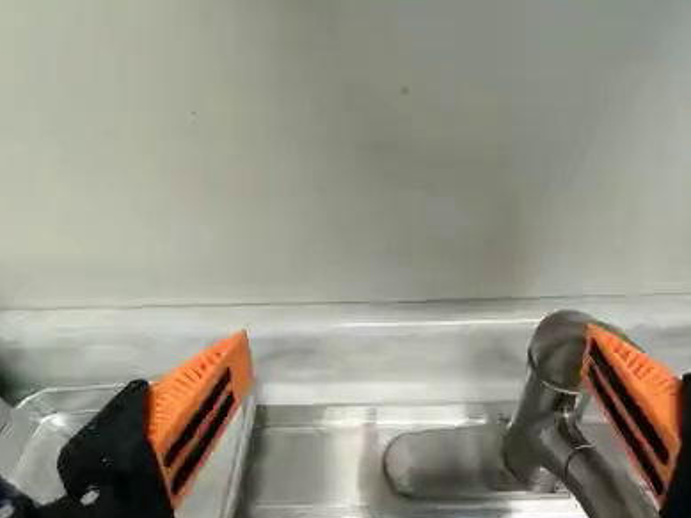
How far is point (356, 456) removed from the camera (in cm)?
40.4

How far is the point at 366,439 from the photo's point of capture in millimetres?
413

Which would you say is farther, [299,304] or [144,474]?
[299,304]

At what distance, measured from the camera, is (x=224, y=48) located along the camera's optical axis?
256mm

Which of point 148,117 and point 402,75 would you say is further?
point 148,117

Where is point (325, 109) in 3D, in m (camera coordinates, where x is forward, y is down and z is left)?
(0.274, -0.095, 0.011)

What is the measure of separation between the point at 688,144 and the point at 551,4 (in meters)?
0.145

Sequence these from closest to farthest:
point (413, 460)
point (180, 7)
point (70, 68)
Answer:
point (180, 7)
point (70, 68)
point (413, 460)

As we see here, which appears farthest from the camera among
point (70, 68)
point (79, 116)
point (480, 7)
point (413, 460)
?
point (413, 460)

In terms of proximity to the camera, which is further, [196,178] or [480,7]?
[196,178]

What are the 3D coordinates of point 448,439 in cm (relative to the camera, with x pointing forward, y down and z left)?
(39.3, 16.9, -9.8)

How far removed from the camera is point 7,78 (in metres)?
0.288

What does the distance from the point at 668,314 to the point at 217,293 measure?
41.8cm

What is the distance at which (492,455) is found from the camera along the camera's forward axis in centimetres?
37.4

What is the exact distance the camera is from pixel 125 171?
329 mm

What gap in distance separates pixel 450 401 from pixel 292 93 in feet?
1.063

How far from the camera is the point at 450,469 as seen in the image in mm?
375

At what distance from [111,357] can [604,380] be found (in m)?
0.441

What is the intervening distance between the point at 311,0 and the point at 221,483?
38.3 centimetres

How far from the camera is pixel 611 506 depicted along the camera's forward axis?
0.189 meters

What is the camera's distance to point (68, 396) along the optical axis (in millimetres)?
475

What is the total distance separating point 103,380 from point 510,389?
1.346 ft

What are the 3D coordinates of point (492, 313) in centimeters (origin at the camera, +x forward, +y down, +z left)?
(38.1, 5.1, -13.8)
